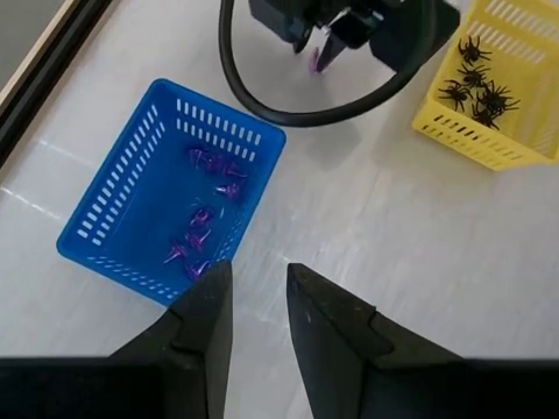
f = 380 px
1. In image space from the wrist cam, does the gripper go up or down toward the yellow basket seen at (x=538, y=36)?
I'd say up.
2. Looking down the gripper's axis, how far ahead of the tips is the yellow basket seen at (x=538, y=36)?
Roughly 0.290 m.
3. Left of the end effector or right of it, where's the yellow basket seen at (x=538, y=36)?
Looks like right.
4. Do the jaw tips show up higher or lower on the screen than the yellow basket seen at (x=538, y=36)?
The jaw tips are lower in the picture.
